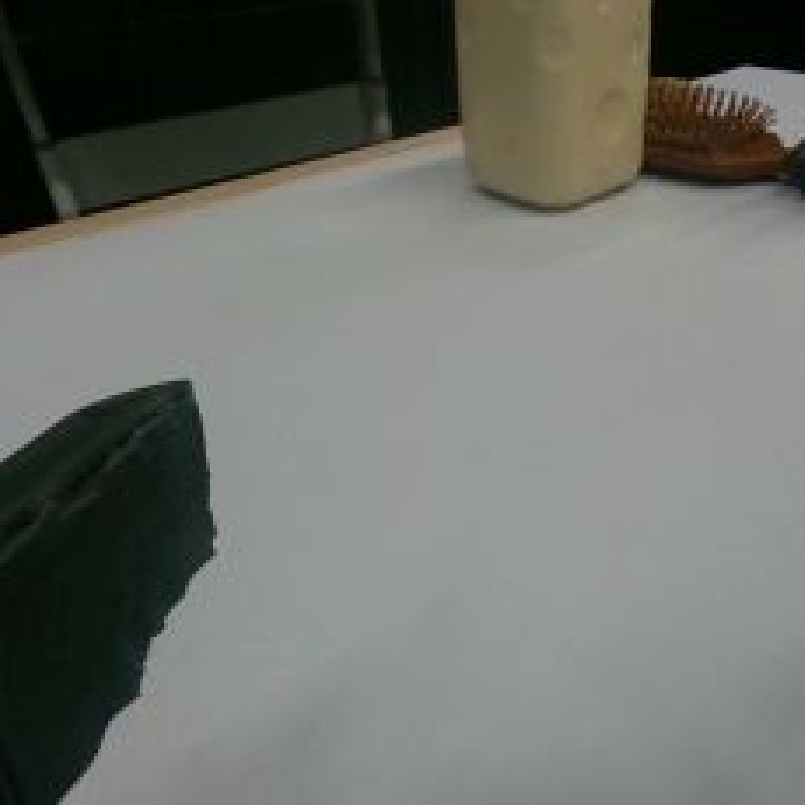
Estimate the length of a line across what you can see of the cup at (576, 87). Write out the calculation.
True size ≈ 10.0 cm
Edges: (460, 87), (645, 87)
Size in pixels = 645 - 460 = 185 px
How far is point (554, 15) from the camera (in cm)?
35.6
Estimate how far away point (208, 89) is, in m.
1.66
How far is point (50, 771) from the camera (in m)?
0.07
